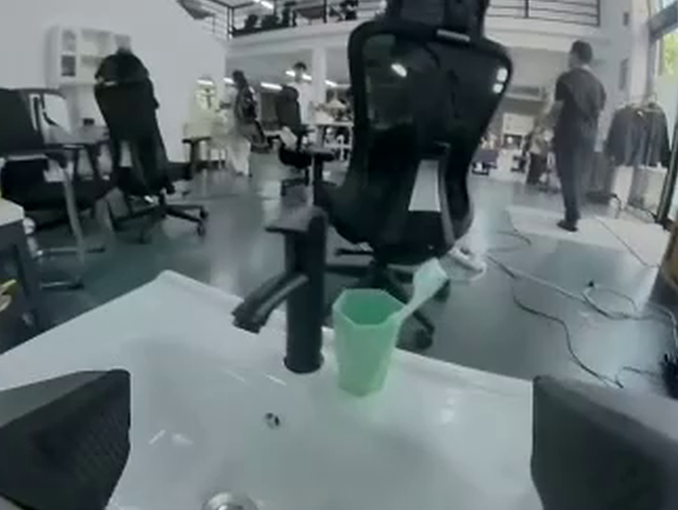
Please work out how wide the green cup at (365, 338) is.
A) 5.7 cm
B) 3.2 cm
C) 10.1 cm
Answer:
A
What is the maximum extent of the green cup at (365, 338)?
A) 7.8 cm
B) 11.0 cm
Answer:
B
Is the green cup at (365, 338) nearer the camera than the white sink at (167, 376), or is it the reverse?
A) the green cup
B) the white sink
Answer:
A
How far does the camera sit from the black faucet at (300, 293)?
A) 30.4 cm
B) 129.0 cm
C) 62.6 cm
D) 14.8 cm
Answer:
A
